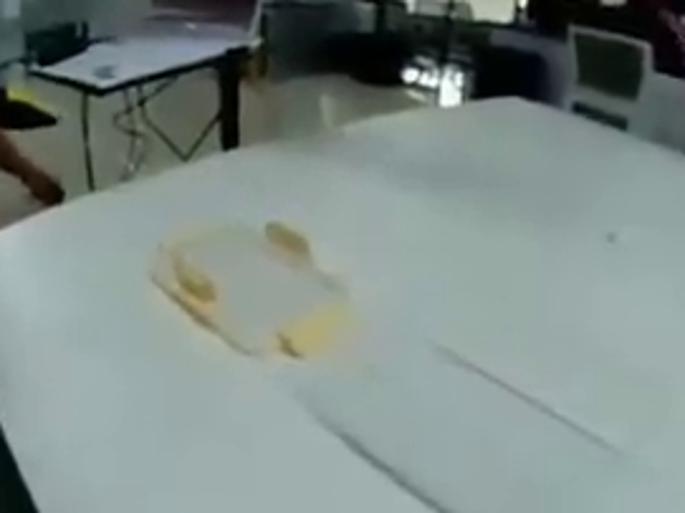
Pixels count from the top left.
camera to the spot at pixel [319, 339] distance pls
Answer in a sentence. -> Relative to the camera, the spot at pixel [319, 339] sits at a depth of 378 mm.
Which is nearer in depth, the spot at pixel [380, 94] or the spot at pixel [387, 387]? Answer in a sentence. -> Of the spot at pixel [380, 94] and the spot at pixel [387, 387], the lower depth value goes to the spot at pixel [387, 387].
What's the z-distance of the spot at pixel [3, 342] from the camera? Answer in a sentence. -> From the viewpoint of this photo, the spot at pixel [3, 342] is 372 mm away.
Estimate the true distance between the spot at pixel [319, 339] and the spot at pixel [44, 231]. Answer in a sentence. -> The 3D distance between the spot at pixel [319, 339] and the spot at pixel [44, 231] comes to 379 mm.
